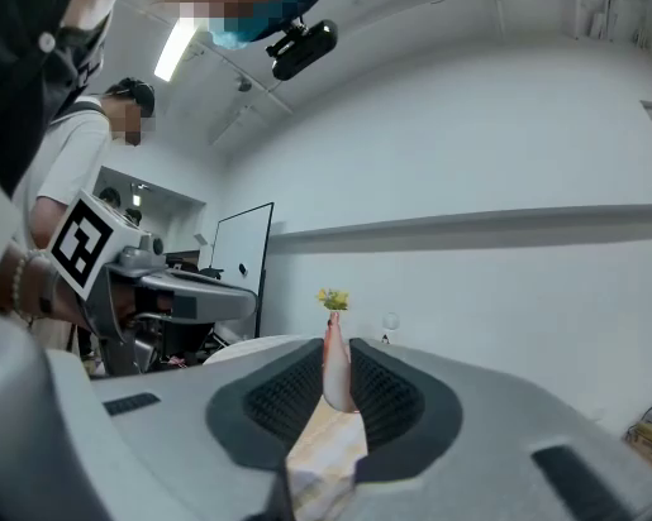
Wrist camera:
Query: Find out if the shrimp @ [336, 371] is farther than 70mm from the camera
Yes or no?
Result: yes
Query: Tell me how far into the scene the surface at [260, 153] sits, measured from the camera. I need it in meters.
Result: 2.219
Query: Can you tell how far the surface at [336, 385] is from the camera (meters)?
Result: 0.103
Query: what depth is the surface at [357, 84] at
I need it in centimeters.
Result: 135.3
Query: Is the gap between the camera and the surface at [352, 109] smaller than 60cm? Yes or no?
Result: no
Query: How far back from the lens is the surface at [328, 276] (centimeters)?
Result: 145.4
